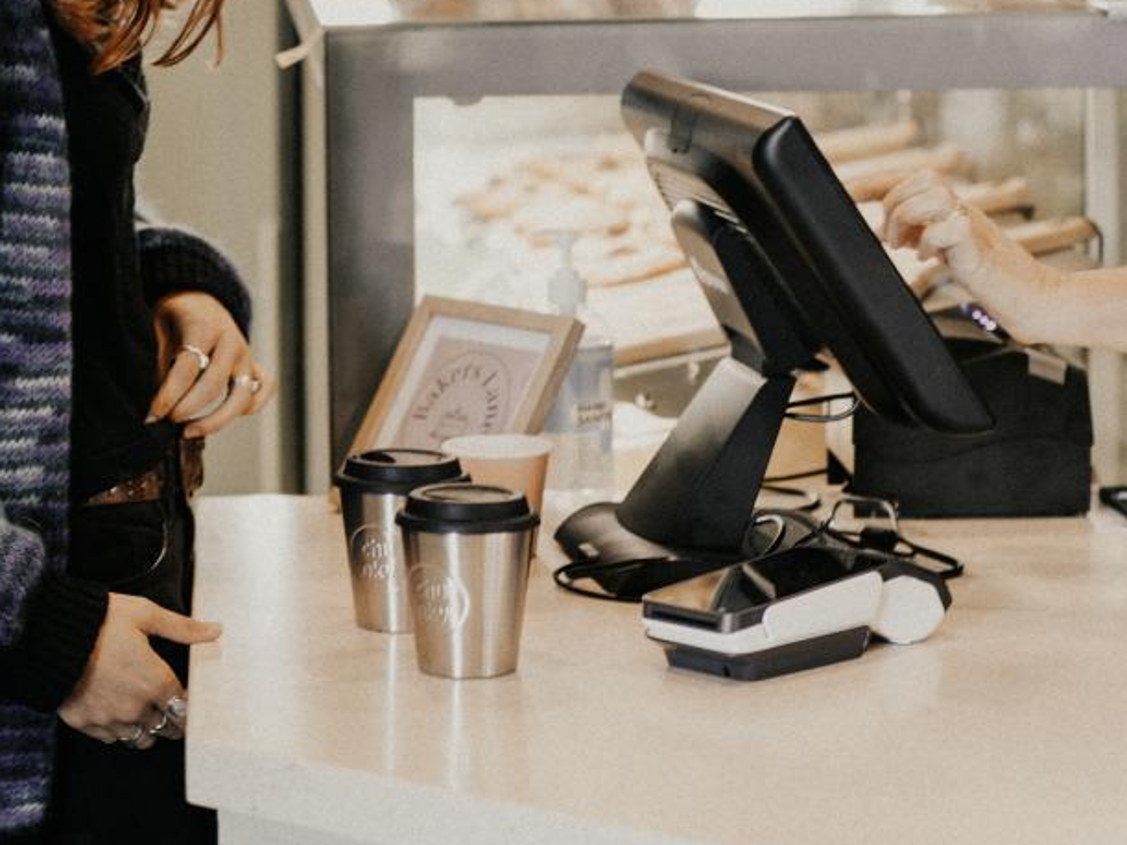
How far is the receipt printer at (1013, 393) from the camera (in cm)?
215.6
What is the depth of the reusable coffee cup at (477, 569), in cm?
171.1
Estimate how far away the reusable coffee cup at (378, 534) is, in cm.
182.8
